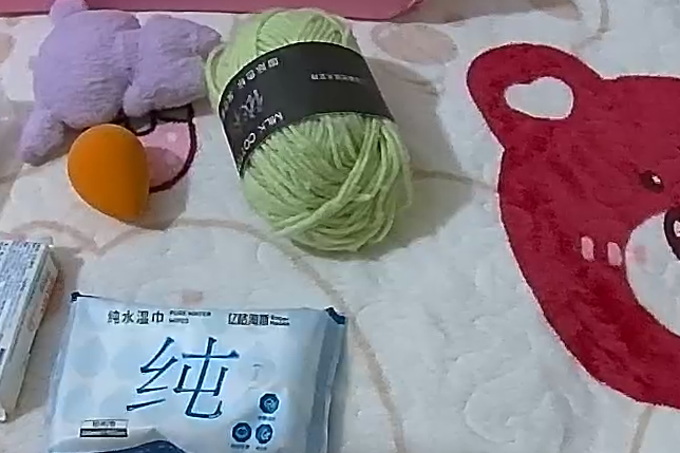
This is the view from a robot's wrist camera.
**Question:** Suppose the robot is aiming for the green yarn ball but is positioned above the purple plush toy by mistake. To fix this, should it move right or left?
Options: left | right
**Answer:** right

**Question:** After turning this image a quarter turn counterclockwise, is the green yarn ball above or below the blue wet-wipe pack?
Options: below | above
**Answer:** above

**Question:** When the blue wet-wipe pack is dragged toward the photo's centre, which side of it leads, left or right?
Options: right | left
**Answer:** right

